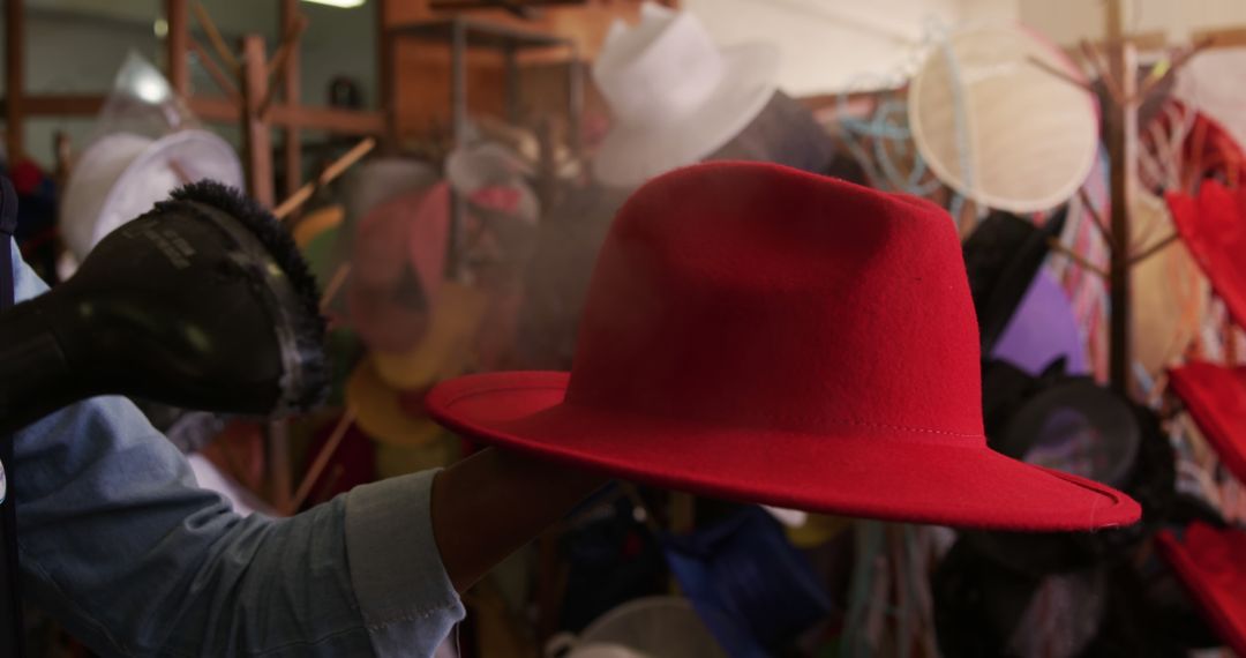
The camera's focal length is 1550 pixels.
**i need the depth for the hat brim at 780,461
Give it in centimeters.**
75 centimeters

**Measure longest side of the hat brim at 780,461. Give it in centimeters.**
35 centimeters

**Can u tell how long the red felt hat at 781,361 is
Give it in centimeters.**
35 centimeters

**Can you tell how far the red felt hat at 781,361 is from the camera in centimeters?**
77 centimeters

